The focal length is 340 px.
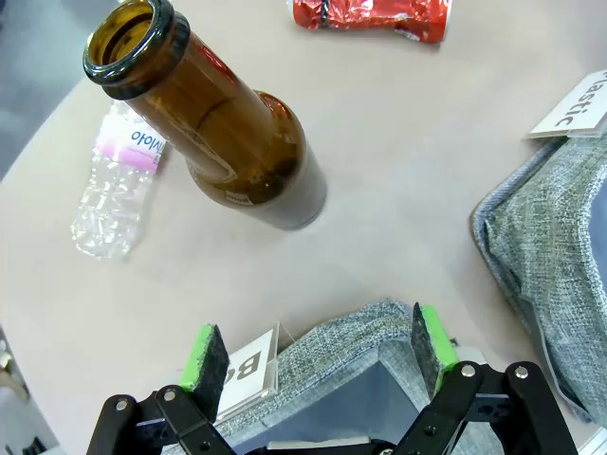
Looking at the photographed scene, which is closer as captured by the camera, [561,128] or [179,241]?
[561,128]

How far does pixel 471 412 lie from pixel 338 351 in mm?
89

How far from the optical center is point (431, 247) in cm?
23.2

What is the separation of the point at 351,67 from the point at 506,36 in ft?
0.50

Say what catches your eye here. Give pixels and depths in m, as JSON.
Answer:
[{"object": "red can", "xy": [372, 15], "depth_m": 0.223}]

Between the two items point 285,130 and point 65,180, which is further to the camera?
point 65,180

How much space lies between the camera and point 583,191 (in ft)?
0.40

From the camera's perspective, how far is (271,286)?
0.806 feet

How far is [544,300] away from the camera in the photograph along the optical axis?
0.15 m

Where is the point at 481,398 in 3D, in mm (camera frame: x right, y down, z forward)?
(52, 49, 84)

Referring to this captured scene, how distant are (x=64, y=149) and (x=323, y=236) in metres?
0.28

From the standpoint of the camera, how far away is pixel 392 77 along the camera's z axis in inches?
9.70

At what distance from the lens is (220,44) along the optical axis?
10.67 inches

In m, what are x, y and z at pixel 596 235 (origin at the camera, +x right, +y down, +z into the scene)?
(0.128, 0.001, 0.112)

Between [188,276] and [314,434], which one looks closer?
[314,434]

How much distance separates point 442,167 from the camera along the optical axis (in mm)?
235

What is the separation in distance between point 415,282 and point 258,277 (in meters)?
0.11

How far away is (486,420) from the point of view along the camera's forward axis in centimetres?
8.6
